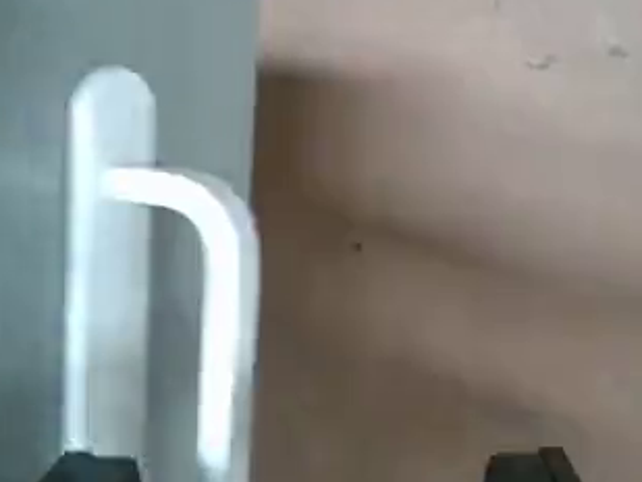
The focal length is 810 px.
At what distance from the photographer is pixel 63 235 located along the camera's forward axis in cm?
16.3

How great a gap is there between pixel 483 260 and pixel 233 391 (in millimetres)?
258

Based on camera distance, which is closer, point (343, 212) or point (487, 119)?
point (487, 119)

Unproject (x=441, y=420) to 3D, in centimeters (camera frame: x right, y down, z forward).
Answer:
(6.4, 9.5, 42.5)

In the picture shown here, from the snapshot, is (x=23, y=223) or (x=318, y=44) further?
(x=318, y=44)

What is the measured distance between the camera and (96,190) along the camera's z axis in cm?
16.5

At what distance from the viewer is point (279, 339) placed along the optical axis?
0.445 meters

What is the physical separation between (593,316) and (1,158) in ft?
1.043

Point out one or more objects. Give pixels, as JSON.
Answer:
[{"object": "handle", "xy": [204, 333]}]

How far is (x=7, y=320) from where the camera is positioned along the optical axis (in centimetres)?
15.1

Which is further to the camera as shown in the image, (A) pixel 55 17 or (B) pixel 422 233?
(B) pixel 422 233

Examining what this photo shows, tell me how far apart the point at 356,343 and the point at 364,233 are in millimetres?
60

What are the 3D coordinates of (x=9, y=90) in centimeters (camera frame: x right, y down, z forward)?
(-5.5, -2.7, 14.5)

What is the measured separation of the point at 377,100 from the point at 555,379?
168 millimetres

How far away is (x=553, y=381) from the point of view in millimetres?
404

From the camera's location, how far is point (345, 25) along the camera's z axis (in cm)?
40.8

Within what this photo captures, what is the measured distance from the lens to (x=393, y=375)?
16.88 inches

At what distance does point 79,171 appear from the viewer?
164mm
